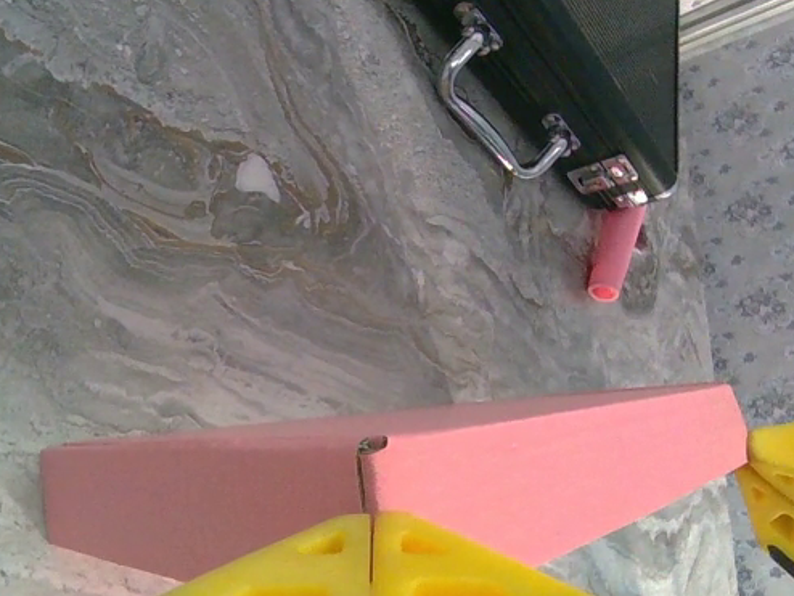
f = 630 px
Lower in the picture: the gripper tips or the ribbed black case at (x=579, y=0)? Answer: the gripper tips
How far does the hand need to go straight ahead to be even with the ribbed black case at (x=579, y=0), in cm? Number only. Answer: 32.7
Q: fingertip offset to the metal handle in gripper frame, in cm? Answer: right by 6.1, then up by 5.9, then forward by 29.8
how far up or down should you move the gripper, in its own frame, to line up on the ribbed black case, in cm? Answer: up by 7.9
